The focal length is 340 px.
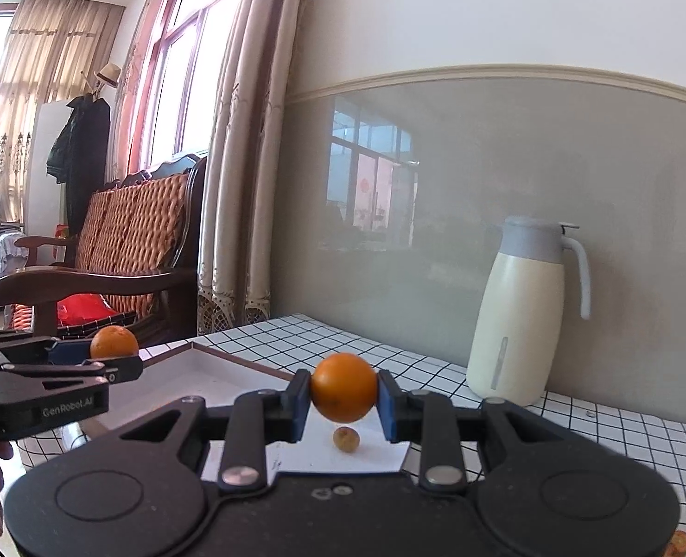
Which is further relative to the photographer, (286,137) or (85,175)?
(85,175)

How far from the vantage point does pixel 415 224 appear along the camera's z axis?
2.106ft

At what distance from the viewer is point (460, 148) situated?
1.887 ft

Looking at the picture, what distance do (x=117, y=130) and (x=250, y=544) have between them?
2274 mm

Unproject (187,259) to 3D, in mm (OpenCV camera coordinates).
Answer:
(-428, -57, 880)

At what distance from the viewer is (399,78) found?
63.6 centimetres

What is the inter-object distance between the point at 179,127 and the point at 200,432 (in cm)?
166.8

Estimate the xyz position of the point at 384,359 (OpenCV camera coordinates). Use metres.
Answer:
(0.071, 0.141, 0.586)

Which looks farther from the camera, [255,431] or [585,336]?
[585,336]

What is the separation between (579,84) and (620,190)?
0.658 ft

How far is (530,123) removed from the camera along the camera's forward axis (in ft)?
1.606

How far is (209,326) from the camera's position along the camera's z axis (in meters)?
0.812

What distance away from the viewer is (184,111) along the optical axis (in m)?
1.363

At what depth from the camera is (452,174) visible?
1.932ft

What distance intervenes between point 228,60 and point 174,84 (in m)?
1.091

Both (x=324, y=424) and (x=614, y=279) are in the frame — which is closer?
(x=324, y=424)

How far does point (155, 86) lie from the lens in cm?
165.0

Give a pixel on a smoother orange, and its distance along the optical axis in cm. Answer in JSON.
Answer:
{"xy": [344, 387], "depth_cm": 12.8}
